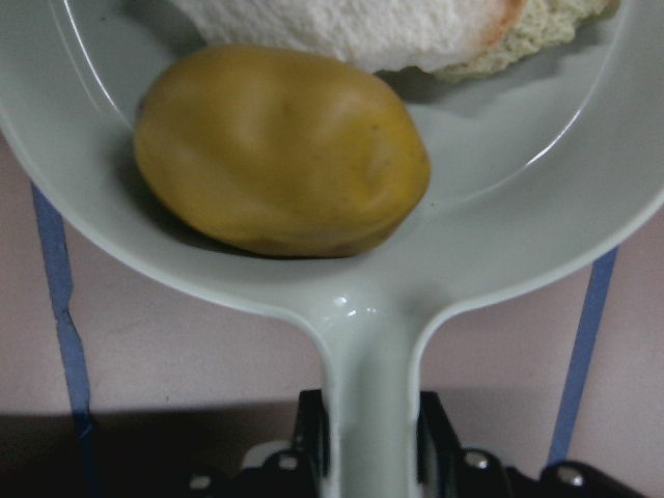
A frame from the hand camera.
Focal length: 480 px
What's the distance from my viewpoint to the surface at (439, 48), in centimetres? 14.4 cm.
What's the distance from my viewpoint to the surface at (435, 377), in centimetres? 23.4 cm.
What's the distance from my viewpoint to the surface at (550, 305), in centimetres? 22.5 cm.
What's the distance from my viewpoint to the surface at (117, 88), in centimetres? 17.0 cm.
What's the distance from my viewpoint to the surface at (435, 75), in centimetres? 16.7 cm.
